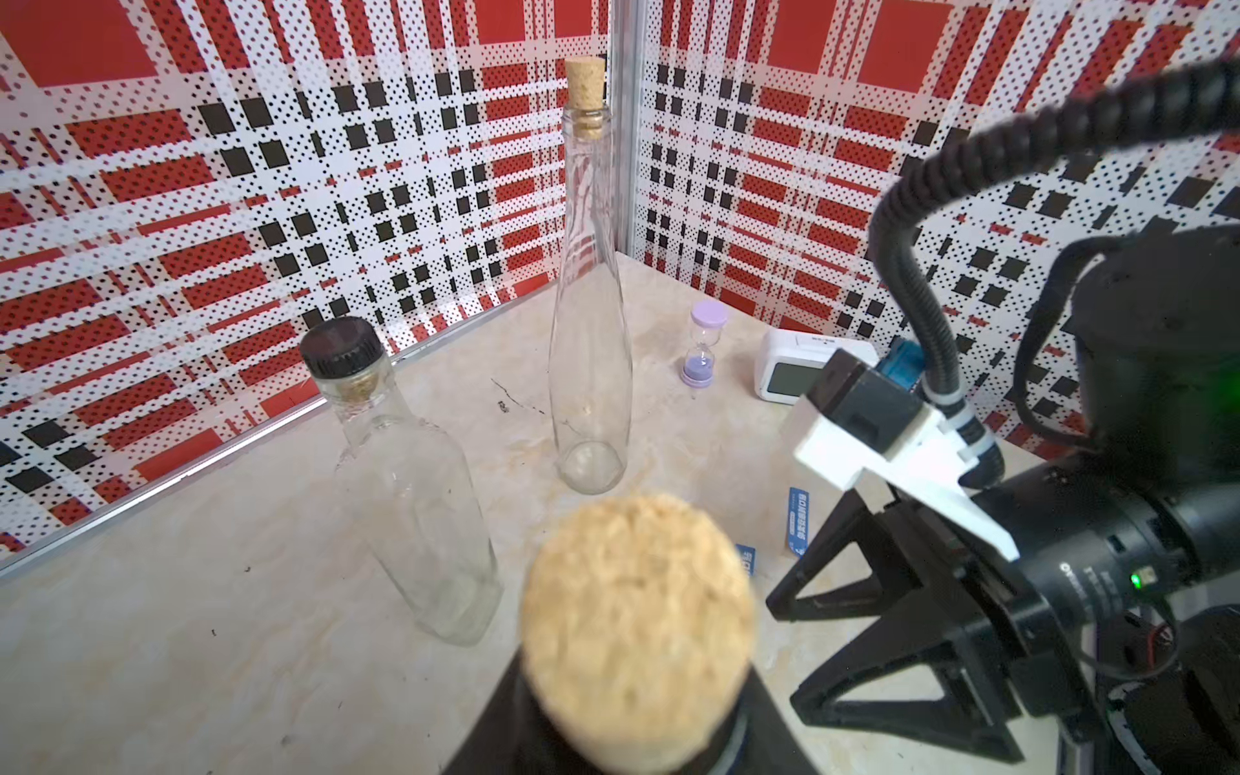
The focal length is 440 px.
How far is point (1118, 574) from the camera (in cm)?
15.6
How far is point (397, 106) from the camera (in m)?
0.478
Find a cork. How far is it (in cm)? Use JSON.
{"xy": [583, 68], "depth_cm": 23.4}
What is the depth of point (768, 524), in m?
0.433
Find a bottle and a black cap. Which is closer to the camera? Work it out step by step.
Bottle: pixel (402, 472), depth ≈ 22.2 cm
Black cap: pixel (342, 345), depth ≈ 18.0 cm
Comparison: 18.0 < 22.2
Closer: black cap
